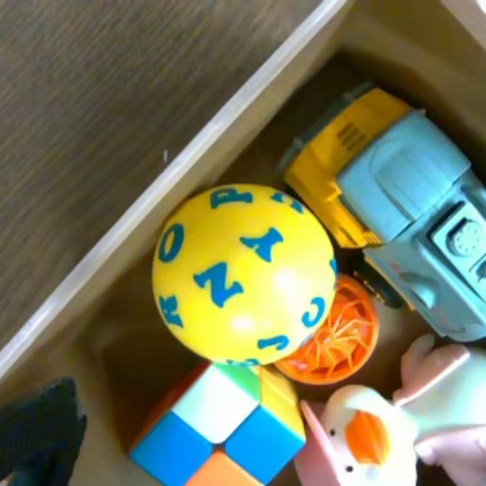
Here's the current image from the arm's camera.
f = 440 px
### If a box is put right beside the orange disc on its right-hand side in the picture, is it horizontally closer to the yellow ball than the orange disc is?
no

### Suppose a robot labels objects in order along a horizontal pass, and the orange disc gets an earlier label than the yellow ball. Did it start at the left or right?
right

### Moving at the same steady speed straight from the camera, which could the gripper reach last, the orange disc or the yellow ball?
the orange disc

### If two balls were rolled at equal speed straight from the camera, one to the orange disc and one to the yellow ball, which object would be hit first, the orange disc or the yellow ball?
the yellow ball

